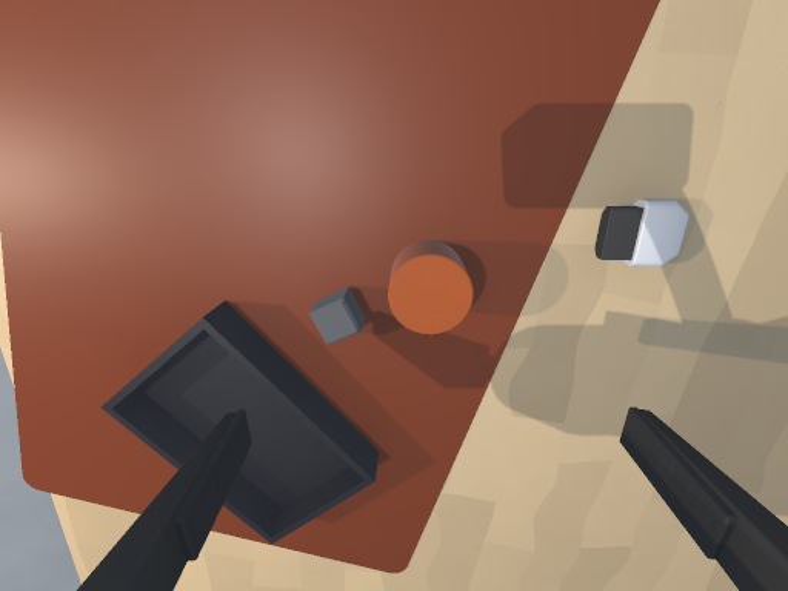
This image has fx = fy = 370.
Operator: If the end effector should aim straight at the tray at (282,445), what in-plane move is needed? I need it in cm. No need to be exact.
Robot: Left by 8 cm, then down by 9 cm
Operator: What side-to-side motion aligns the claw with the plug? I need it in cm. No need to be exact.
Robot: Right by 9 cm
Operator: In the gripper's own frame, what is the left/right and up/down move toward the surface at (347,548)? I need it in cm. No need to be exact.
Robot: Left by 4 cm, then down by 18 cm
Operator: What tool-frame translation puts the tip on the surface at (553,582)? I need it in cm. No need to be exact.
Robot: Right by 10 cm, then down by 20 cm, then forward by 8 cm
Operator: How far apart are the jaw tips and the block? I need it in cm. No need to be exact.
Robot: 8 cm
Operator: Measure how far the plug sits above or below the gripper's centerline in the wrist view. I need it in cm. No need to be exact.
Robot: Up by 3 cm
